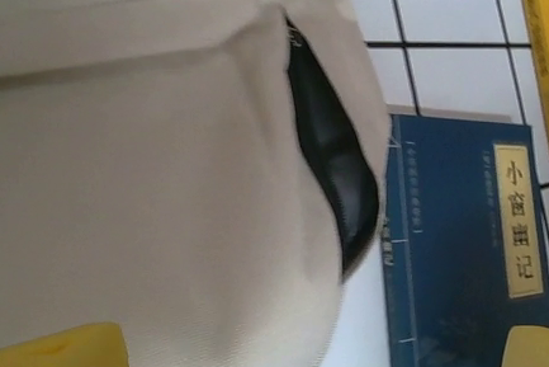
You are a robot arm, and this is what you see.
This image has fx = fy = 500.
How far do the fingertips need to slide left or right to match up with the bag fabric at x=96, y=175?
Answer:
0.068 meters left
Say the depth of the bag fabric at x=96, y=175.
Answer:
approximately 0.157 meters
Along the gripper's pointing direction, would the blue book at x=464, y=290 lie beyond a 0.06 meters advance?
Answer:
yes
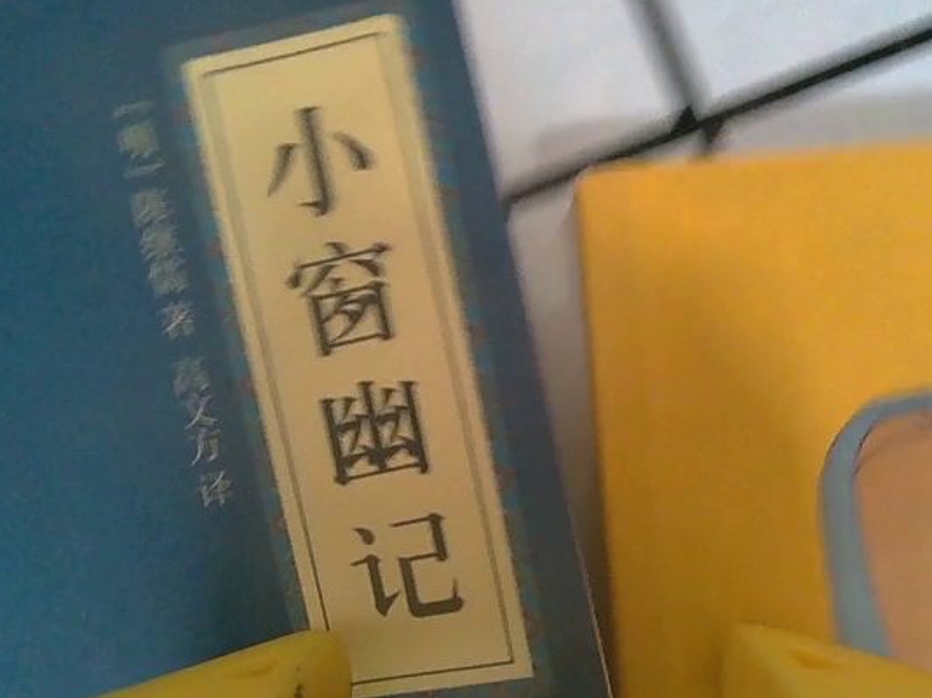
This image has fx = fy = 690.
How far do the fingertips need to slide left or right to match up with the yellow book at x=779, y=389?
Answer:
0.036 meters right
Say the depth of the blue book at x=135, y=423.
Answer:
approximately 0.097 meters
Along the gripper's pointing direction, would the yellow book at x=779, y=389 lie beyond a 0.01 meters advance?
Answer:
yes
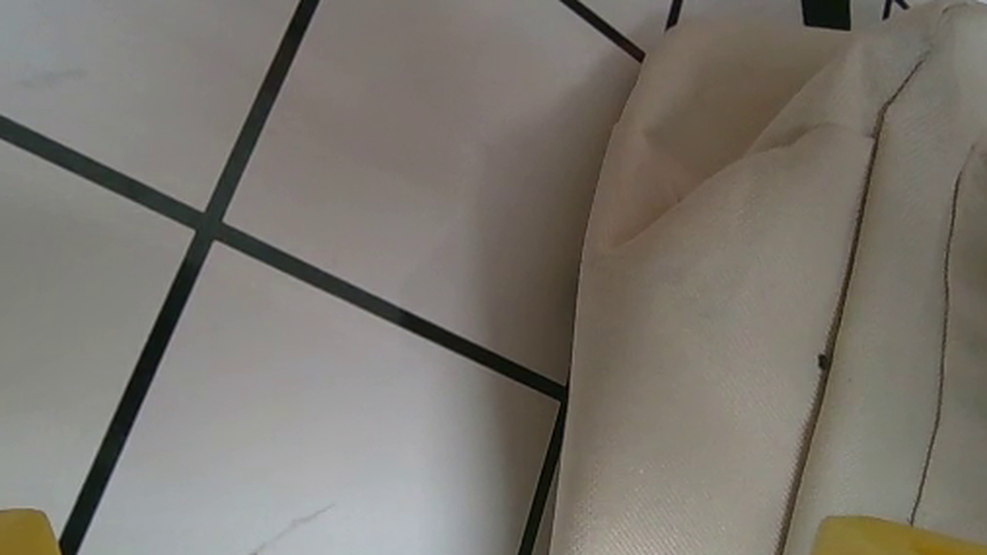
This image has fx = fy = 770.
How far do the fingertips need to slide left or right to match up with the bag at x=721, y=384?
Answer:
0.055 meters right
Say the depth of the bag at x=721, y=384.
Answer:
approximately 0.147 meters
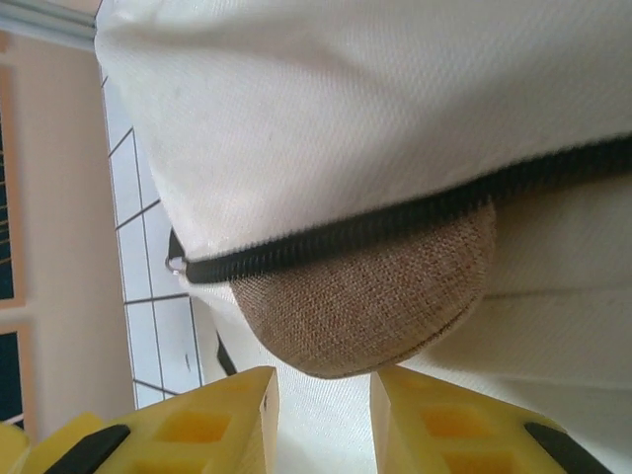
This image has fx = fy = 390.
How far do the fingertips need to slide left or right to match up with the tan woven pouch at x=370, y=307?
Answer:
0.008 meters right
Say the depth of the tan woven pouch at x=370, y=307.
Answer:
approximately 0.071 meters
